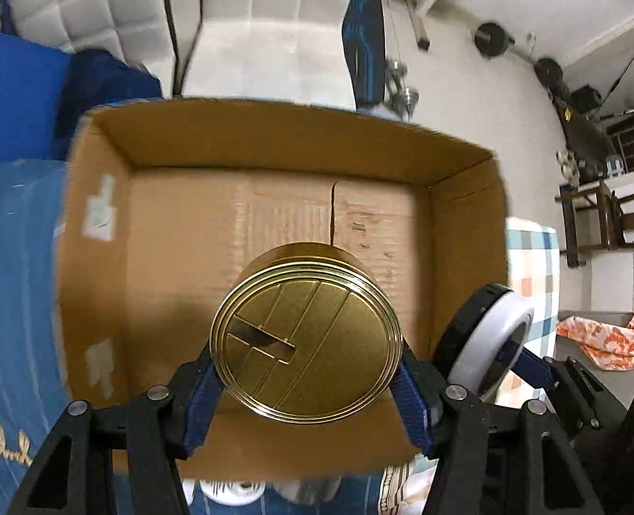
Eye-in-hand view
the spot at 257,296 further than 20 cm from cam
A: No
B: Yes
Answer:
A
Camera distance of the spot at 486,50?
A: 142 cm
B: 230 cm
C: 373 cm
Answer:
A
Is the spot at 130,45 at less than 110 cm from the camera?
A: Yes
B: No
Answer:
A
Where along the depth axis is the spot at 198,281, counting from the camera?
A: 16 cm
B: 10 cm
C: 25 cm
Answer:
C
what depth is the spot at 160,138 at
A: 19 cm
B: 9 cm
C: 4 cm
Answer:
A
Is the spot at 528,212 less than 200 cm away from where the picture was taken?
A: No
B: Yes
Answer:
B
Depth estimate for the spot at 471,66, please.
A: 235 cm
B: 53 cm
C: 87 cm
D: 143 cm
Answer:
D
